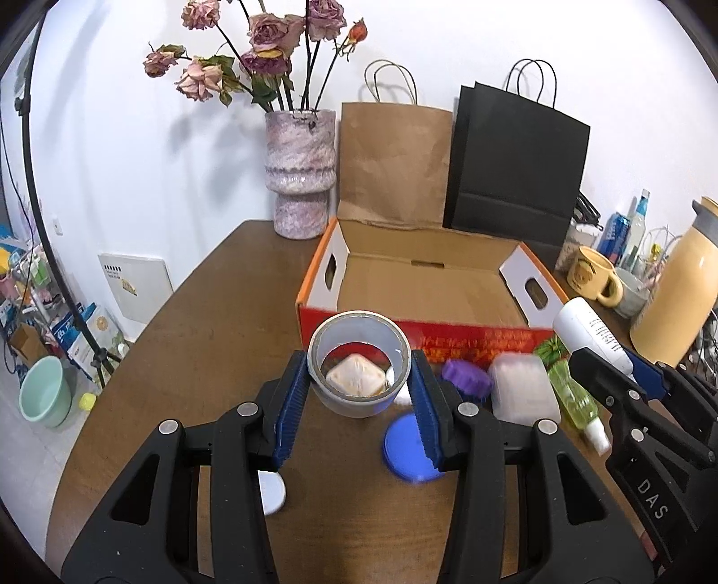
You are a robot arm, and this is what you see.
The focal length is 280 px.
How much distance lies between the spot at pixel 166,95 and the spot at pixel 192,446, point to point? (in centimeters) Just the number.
75.0
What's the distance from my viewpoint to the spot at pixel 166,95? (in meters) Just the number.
0.427
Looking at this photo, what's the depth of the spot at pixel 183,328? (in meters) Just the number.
0.299
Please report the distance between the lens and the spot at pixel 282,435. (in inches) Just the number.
2.7
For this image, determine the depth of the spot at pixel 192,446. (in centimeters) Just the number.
6.1
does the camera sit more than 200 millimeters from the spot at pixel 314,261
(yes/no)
yes
